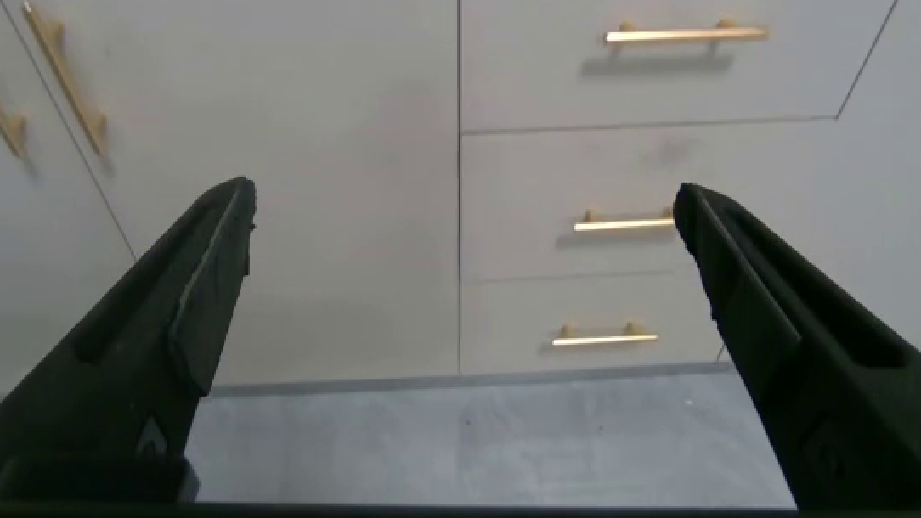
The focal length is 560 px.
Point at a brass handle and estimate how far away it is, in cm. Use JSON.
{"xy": [46, 28], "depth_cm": 47.0}
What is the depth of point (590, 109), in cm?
54.6
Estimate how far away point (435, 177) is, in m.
0.591
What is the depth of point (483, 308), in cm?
74.1
